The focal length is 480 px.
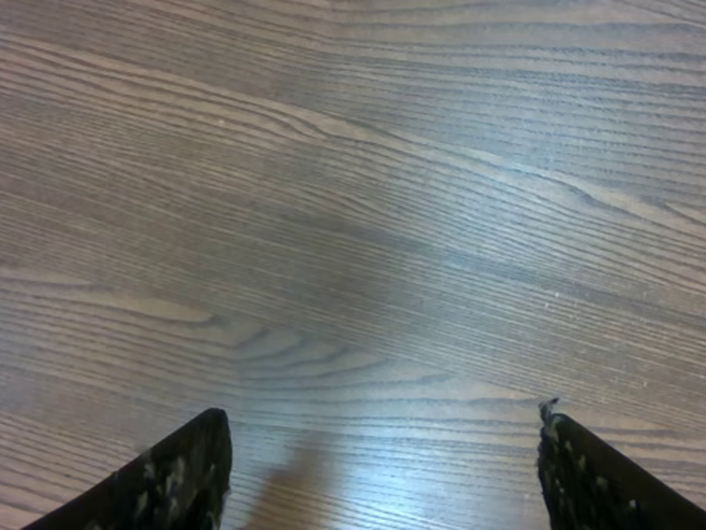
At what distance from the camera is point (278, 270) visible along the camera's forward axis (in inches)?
14.14

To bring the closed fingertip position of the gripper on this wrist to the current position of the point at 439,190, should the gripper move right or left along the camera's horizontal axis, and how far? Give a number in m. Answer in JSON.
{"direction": "right", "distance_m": 0.056}

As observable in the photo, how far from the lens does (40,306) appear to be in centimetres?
38.0

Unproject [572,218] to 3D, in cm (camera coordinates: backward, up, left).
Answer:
(-33.4, 3.4, -16.0)

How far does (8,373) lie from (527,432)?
405 millimetres

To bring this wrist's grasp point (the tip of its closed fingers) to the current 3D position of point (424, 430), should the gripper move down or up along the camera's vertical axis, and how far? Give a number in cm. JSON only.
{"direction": "down", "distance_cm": 9.4}

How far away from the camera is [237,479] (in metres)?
0.385

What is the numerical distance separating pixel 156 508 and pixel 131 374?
1.134ft

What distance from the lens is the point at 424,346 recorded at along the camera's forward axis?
35.7 cm

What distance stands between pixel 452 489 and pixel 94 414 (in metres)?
0.287

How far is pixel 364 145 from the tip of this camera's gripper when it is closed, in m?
0.274

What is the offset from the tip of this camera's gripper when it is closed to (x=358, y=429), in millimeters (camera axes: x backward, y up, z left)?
(-275, -93, 2)

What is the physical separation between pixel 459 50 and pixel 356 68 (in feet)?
0.239

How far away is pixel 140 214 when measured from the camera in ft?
1.192

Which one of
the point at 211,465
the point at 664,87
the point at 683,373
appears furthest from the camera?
the point at 683,373

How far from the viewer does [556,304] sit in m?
0.343

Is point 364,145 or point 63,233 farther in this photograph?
point 63,233

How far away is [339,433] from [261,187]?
19.6 centimetres

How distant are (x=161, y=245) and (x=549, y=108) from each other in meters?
0.298

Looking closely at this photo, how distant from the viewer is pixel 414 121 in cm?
33.6

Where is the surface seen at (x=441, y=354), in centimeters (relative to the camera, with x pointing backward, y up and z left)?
(-35.6, -6.7, -6.8)

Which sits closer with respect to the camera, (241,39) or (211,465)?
(211,465)

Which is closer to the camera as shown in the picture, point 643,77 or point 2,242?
point 643,77

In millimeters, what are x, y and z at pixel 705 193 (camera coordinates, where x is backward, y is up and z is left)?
(-323, 51, -254)

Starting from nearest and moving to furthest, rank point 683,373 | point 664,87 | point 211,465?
point 211,465
point 664,87
point 683,373

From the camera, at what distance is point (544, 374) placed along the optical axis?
13.83 inches

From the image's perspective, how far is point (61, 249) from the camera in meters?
0.373
